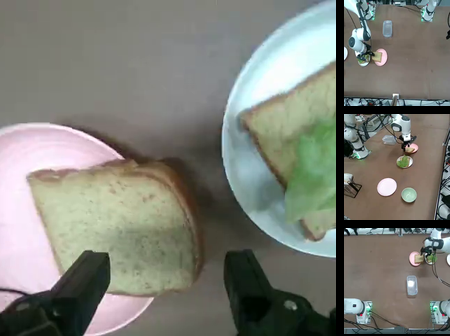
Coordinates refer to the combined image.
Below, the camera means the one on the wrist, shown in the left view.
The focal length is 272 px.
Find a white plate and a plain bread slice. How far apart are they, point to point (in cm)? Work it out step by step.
White plate: pixel (254, 174), depth ≈ 21.4 cm
Plain bread slice: pixel (118, 227), depth ≈ 20.1 cm
Offset in the image plane ≈ 11.1 cm
Depth offset = 21.4 − 20.1 = 1.3 cm
Straight-line distance = √(offset in the image plane² + depth offset²) = √(11.1² + 1.3²) = 11.2 cm
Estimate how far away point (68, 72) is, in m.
0.226
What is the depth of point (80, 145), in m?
0.217
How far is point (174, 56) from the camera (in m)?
0.213
